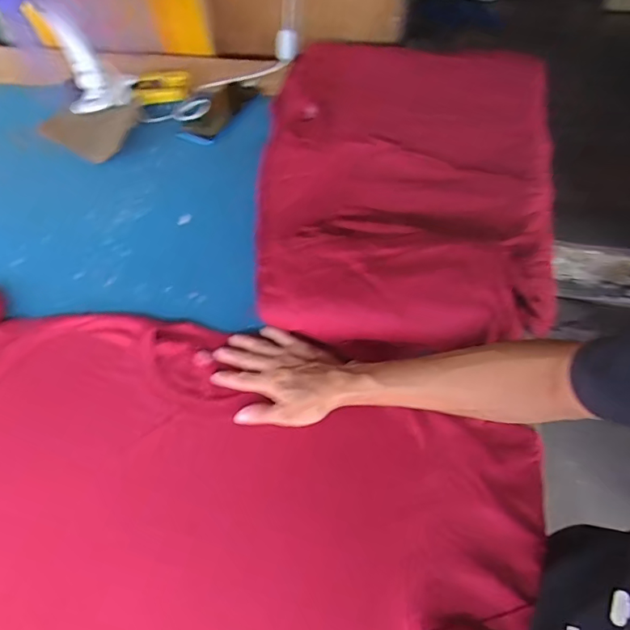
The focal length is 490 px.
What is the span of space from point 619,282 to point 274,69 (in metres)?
1.20

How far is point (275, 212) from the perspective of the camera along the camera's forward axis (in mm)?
671

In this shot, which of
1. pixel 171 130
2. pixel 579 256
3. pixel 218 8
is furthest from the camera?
pixel 579 256

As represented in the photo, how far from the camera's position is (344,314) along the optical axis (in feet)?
1.91

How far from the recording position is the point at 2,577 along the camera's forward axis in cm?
51.9

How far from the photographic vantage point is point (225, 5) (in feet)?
3.15

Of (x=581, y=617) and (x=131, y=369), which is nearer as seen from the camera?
(x=581, y=617)

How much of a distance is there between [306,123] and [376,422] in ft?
1.52

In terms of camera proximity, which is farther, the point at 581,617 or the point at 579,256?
the point at 579,256

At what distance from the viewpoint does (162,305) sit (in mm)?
673

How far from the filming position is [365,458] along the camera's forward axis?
54.1 centimetres

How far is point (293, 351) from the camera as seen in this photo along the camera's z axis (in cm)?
60.1

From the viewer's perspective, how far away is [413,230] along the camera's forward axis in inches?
24.52

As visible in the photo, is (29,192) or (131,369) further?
(29,192)

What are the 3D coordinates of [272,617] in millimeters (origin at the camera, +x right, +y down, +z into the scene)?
(-41, 291, 477)

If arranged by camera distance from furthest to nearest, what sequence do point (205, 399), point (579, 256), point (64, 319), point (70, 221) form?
point (579, 256), point (70, 221), point (64, 319), point (205, 399)

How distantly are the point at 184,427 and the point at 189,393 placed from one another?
0.05 metres

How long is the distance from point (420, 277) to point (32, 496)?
506 mm

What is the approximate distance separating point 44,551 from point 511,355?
524 millimetres

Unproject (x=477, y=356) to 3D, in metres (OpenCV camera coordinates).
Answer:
(0.160, 0.041, 0.486)

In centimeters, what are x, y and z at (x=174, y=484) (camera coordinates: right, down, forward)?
(-15.6, 18.8, 54.9)

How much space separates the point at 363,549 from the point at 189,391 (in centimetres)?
27.2

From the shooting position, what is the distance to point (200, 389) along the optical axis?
0.61 metres
